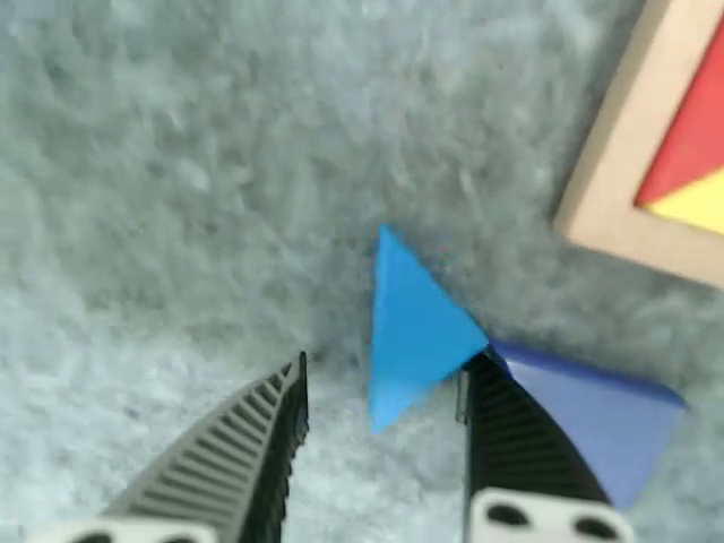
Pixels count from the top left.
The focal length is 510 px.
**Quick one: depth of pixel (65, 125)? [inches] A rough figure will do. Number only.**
4

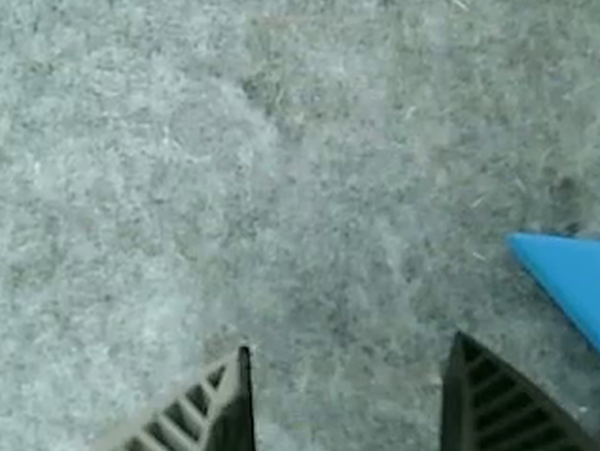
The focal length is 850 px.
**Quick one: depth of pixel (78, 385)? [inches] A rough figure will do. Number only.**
6

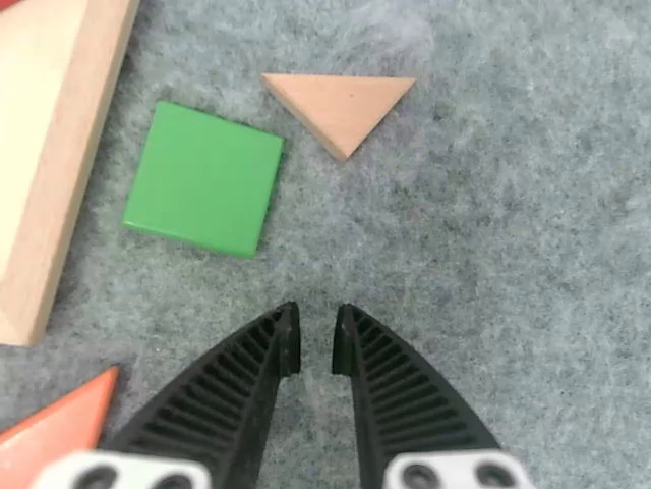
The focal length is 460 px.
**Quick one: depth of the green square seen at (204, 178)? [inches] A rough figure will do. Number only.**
5

